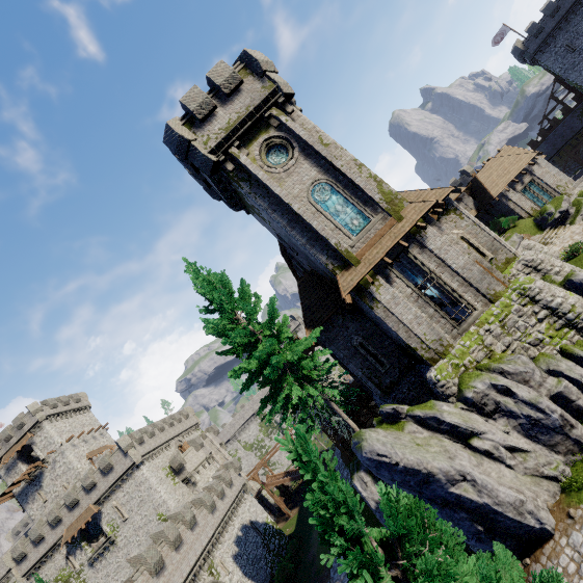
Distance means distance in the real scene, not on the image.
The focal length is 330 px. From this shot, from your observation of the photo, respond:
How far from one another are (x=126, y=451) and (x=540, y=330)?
156 feet

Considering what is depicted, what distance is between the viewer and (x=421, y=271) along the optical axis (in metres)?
24.9

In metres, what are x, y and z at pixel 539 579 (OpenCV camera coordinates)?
(4.50, 5.18, 5.98)

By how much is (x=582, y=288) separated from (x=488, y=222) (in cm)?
2529

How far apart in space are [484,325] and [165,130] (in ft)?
67.1

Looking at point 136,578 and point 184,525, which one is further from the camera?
point 184,525

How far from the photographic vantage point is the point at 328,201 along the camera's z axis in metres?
18.6

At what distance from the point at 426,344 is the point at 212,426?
49.2 metres

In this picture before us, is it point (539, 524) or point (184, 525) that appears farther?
point (184, 525)

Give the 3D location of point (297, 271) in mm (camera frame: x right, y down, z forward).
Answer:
(651, -1941, 31525)

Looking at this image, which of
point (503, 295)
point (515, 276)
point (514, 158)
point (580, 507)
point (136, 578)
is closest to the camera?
point (580, 507)

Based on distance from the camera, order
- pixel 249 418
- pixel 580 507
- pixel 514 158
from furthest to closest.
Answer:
1. pixel 249 418
2. pixel 514 158
3. pixel 580 507

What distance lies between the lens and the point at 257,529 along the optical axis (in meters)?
38.5

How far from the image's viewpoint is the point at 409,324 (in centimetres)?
1674

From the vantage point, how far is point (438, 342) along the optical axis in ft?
54.0

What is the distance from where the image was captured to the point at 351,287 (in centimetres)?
1707

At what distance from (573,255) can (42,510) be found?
7209cm

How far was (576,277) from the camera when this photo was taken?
1553cm

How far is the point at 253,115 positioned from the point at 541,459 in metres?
21.7

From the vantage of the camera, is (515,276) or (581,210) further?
(581,210)

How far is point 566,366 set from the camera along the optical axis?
14.0m

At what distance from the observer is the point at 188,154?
19729mm

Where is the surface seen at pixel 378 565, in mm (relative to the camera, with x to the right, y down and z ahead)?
(1494, 4647, 5699)
